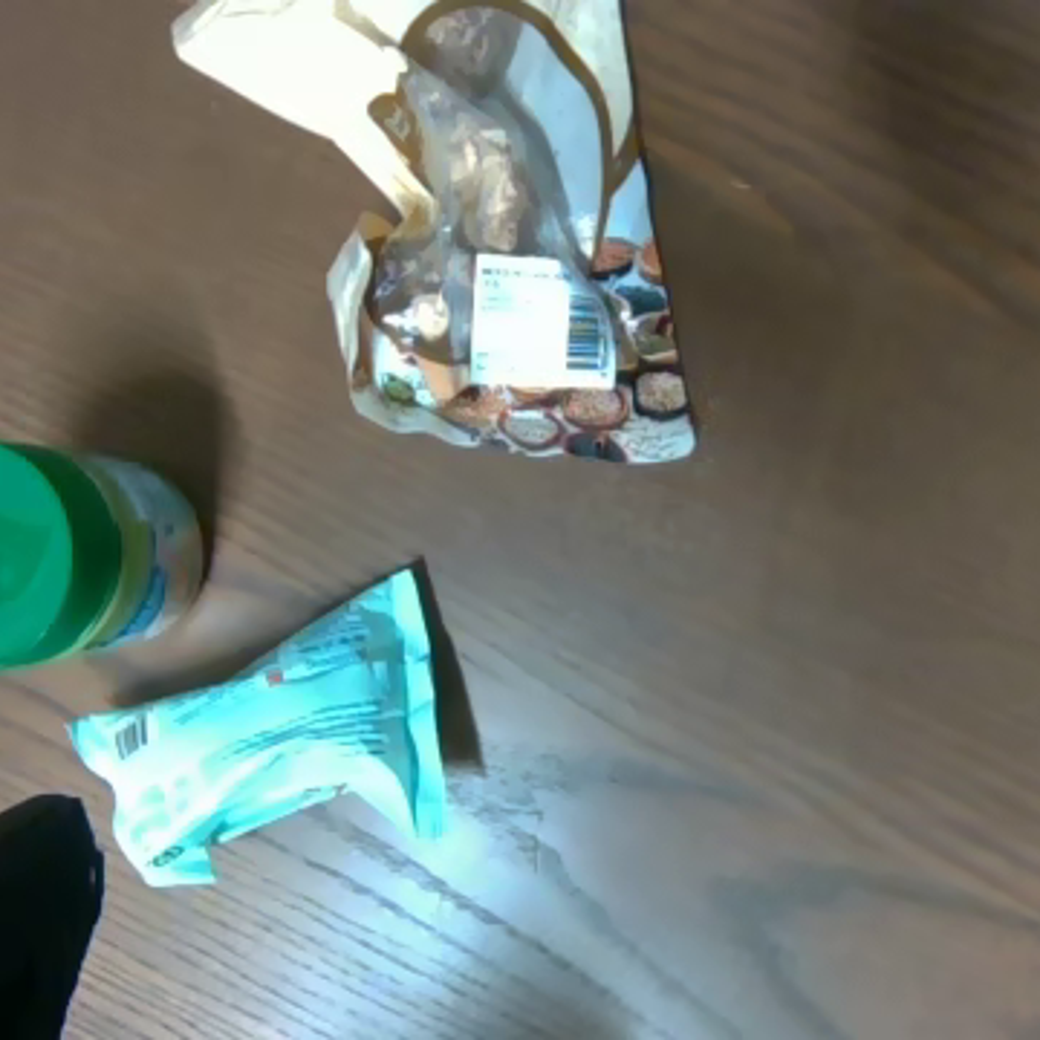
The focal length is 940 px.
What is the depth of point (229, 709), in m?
0.291
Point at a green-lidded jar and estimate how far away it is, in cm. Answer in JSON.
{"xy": [30, 544], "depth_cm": 25.6}
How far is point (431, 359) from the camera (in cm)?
28.6
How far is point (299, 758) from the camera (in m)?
0.289
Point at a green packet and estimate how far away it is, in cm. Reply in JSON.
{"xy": [249, 749], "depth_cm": 28.7}
